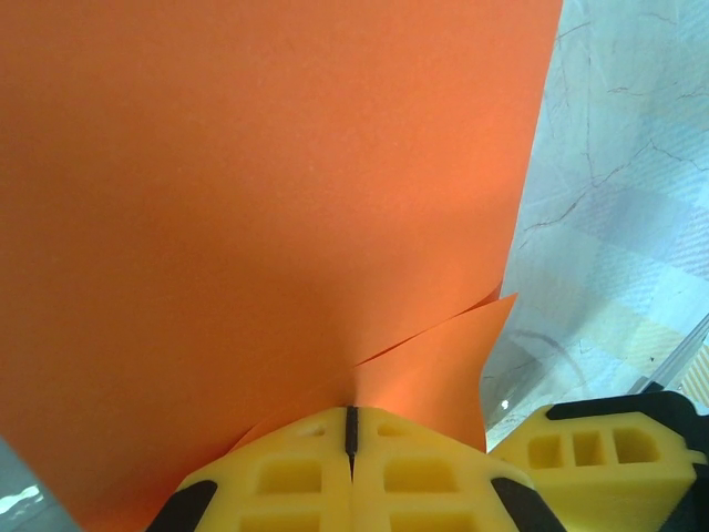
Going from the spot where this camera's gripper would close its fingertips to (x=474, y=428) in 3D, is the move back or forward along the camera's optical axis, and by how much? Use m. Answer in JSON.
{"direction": "forward", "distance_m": 0.050}

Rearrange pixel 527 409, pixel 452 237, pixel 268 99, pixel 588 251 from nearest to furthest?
pixel 268 99
pixel 452 237
pixel 588 251
pixel 527 409

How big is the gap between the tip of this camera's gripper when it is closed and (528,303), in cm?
7.1

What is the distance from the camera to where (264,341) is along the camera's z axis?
0.069 metres

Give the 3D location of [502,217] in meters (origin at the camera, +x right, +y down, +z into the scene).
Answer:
(0.034, -0.011, 0.096)

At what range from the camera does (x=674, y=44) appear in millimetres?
119

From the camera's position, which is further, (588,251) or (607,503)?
(588,251)

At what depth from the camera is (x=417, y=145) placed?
0.070m

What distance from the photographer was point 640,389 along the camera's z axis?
0.383m

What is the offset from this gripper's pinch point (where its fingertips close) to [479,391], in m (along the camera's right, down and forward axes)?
(0.039, 0.003, 0.039)

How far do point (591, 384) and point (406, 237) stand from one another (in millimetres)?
216

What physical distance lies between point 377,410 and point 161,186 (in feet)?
0.193

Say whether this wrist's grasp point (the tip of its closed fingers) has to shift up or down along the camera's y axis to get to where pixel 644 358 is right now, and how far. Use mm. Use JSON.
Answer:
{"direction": "down", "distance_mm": 32}

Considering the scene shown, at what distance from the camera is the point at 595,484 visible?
11.5cm

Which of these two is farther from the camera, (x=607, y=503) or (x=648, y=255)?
(x=648, y=255)

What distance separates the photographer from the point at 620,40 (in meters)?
0.100

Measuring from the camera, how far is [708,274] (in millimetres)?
344

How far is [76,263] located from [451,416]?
0.108m

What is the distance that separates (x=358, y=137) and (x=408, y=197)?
0.016m

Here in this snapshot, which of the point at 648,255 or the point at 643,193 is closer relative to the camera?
the point at 643,193

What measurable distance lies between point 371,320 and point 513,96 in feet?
0.163

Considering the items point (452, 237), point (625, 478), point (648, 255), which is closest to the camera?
point (452, 237)

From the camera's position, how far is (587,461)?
0.427ft

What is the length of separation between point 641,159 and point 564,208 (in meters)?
0.047

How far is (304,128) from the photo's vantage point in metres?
0.056

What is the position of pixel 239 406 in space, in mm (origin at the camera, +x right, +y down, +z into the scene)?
(-18, 23, 71)

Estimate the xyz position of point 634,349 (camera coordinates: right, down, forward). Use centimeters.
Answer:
(18.6, 5.3, 28.0)
